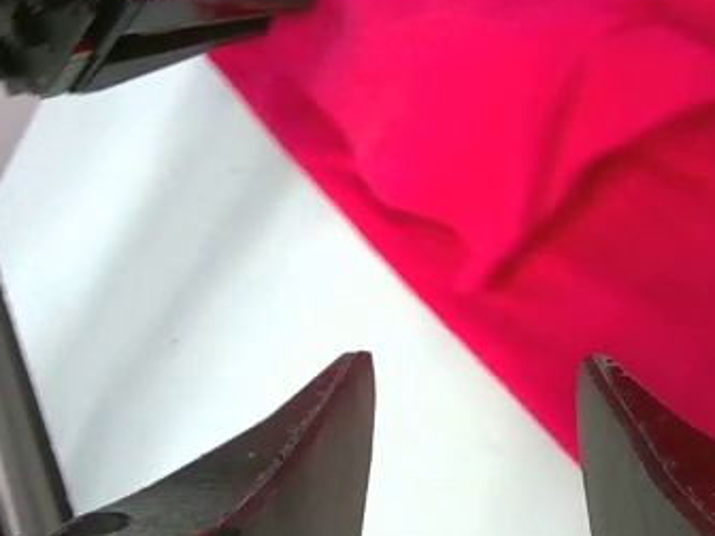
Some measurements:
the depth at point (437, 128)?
Approximately 247 mm.
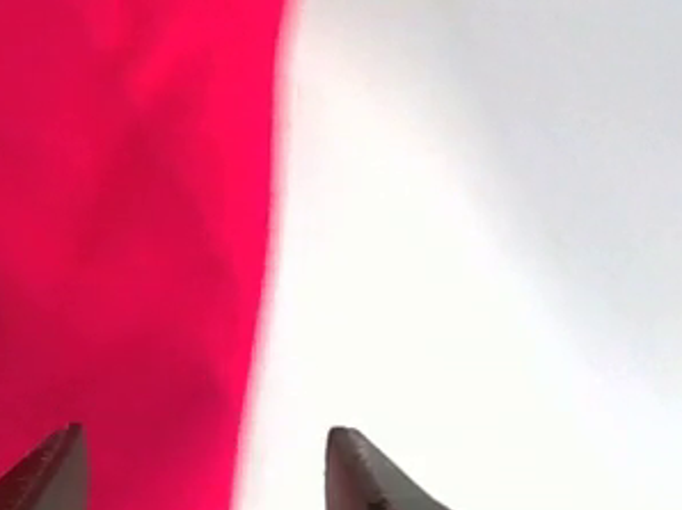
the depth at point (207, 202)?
Approximately 186 mm.
